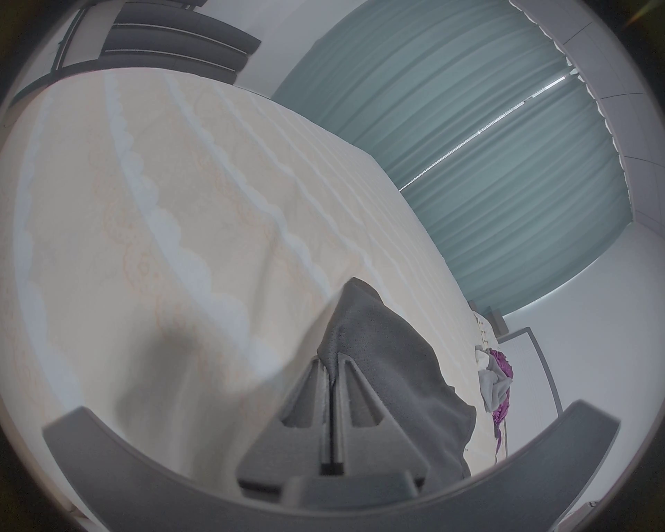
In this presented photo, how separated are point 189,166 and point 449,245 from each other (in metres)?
1.750

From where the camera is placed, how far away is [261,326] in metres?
0.087

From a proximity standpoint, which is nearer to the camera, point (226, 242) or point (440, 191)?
point (226, 242)

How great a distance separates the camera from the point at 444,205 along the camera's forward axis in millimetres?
1297

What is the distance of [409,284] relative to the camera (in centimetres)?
29.7

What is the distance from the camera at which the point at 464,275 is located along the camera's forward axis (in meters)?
1.471

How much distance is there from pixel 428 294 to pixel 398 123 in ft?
4.891

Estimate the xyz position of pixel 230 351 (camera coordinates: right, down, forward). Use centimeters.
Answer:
(-4.6, 3.8, 7.0)

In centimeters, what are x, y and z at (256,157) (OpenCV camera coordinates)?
(-7.6, -10.9, 15.5)

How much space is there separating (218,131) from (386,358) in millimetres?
255

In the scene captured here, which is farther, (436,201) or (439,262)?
(436,201)

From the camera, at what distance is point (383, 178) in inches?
33.68

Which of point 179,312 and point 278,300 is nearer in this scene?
point 179,312

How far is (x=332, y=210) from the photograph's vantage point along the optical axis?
21.5 cm

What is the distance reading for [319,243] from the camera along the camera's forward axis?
161 millimetres

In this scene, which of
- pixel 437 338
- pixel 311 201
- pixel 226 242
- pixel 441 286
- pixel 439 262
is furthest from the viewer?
pixel 439 262

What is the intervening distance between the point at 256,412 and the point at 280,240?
0.105 metres

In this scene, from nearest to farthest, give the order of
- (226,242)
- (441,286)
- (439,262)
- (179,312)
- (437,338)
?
(179,312), (226,242), (437,338), (441,286), (439,262)

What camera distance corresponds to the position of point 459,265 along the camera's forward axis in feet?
4.762

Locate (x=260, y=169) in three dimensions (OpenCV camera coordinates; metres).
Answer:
(-0.068, -0.092, 0.151)

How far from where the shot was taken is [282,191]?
0.158 meters

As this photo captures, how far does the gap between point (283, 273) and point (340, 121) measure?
69.25 inches

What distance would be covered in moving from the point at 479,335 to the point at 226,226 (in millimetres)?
1444
